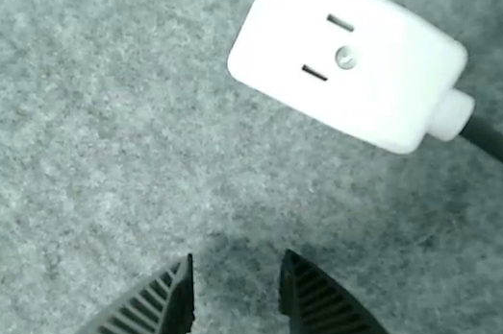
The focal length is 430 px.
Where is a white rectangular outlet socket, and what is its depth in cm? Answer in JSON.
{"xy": [346, 58], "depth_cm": 9.4}
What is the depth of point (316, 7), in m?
0.093
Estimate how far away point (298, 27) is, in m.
0.094
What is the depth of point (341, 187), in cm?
11.9
